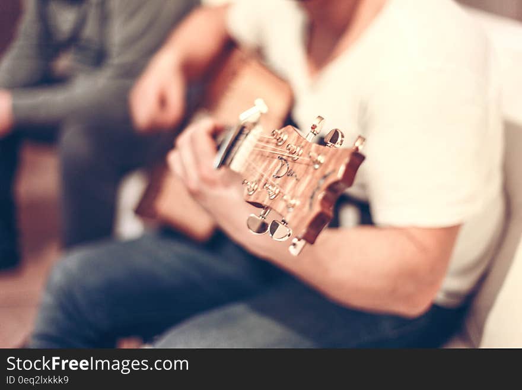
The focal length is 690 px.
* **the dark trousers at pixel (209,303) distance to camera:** 107 cm
